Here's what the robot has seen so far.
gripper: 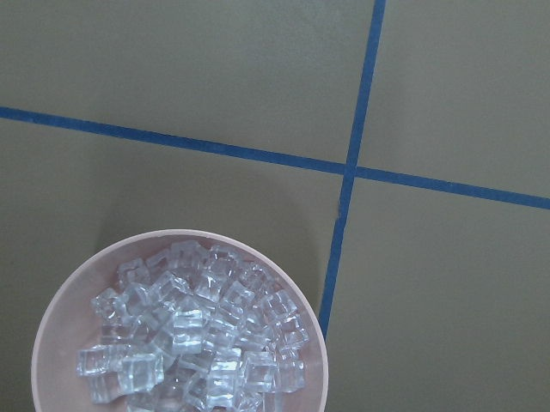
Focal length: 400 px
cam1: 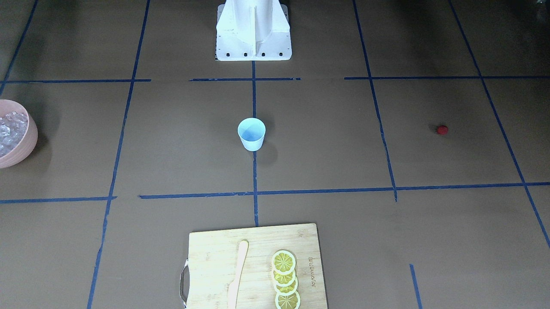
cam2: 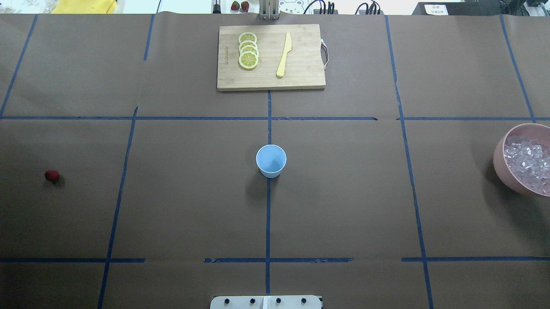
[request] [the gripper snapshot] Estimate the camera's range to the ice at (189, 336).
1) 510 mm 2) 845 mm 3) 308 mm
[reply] 3) 308 mm
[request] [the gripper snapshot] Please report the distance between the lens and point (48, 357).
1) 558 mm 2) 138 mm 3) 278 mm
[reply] 3) 278 mm
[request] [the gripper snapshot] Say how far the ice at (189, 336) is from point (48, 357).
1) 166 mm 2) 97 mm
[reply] 2) 97 mm
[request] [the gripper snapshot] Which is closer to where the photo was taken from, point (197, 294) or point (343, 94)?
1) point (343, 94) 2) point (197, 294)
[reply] 2) point (197, 294)
